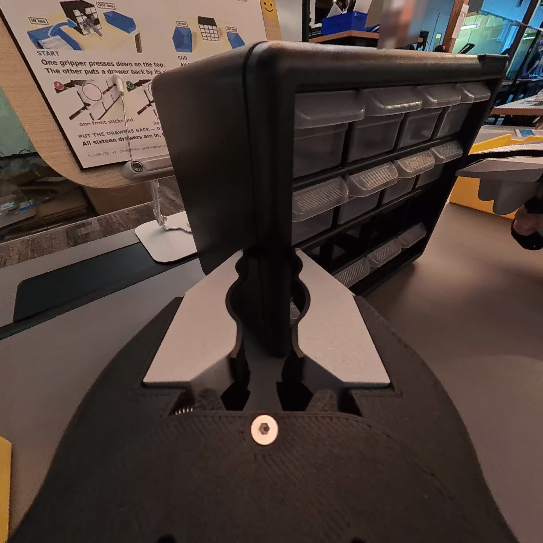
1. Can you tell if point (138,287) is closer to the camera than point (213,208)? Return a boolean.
false
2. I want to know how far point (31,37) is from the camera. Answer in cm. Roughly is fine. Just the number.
21
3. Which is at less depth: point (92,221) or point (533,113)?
point (533,113)
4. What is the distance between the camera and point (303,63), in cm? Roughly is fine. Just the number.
9
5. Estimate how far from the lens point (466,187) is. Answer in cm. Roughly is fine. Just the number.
44
